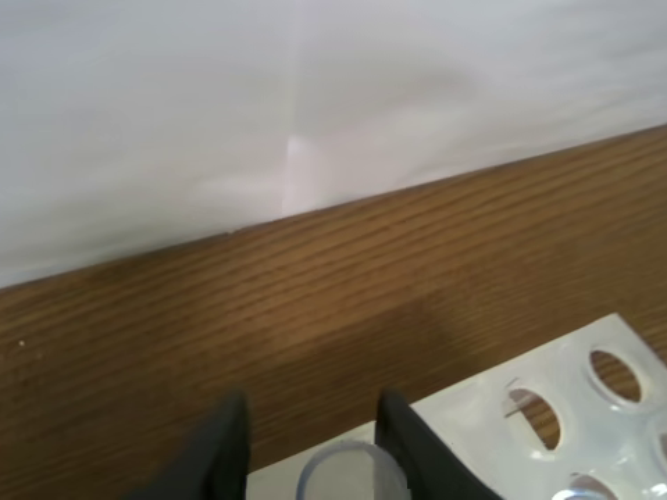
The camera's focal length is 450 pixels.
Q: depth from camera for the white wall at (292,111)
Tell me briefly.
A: Looks like 0.221 meters.
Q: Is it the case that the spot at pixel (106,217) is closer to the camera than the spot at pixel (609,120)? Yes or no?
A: Yes
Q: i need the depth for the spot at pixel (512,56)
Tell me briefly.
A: 0.257 meters from the camera.
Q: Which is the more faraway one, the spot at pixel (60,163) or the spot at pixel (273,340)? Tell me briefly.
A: The spot at pixel (273,340).
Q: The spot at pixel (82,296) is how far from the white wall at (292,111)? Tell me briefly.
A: About 0.144 meters, straight-line.
